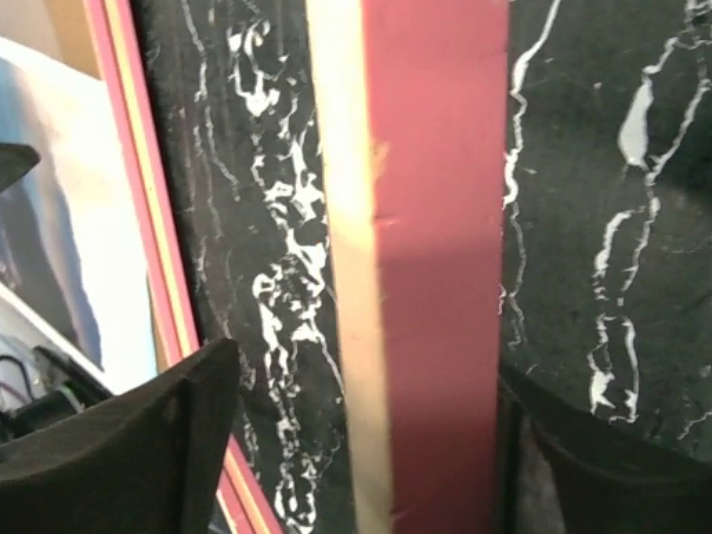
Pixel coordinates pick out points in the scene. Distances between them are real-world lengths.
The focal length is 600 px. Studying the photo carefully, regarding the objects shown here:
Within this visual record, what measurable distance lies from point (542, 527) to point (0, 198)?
2.037 ft

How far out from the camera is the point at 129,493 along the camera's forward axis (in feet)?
0.285

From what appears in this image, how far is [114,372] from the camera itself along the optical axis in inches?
21.43

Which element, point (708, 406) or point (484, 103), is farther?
point (708, 406)

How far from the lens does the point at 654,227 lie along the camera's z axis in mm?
196

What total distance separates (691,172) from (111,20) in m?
0.305

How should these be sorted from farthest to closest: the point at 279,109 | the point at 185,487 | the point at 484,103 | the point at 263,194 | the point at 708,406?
1. the point at 263,194
2. the point at 279,109
3. the point at 708,406
4. the point at 185,487
5. the point at 484,103

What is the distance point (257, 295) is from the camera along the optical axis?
1.183ft

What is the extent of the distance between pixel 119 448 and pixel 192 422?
1.33 inches

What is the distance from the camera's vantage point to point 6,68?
46.5 centimetres

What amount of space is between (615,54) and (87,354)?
0.530m

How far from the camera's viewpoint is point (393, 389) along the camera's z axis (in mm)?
89

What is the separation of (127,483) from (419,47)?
72mm

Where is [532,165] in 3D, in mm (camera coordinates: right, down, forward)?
(65, -37, 217)

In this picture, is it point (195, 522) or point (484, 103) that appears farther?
point (195, 522)

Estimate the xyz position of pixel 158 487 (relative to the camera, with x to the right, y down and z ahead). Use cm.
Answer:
(-3.2, 3.6, 9.9)

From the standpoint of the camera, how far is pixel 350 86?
75 mm

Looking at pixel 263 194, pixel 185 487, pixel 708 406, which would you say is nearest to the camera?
pixel 185 487

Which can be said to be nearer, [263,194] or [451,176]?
[451,176]

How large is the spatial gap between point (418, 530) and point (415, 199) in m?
0.056

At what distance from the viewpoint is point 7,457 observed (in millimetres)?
78

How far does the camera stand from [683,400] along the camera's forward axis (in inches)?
8.28

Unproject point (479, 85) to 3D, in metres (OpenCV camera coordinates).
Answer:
(0.016, -0.023, 0.077)
